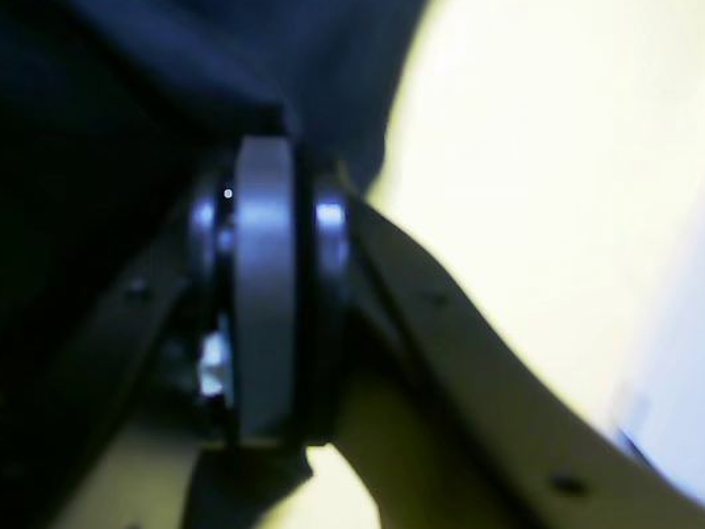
What's the depth of the yellow cloth at x=592, y=70 in this frame?

13.6 in

Point x=82, y=395 and point x=510, y=37: distance?

11.0 in

What's the camera's distance to point x=82, y=395?

2.6 in

How far would I have to move to get from the yellow cloth at x=592, y=70 to point x=501, y=261 in a straight line?

4.1 in

Can you tell how far point x=501, y=261 is from the camera?

12.6 in

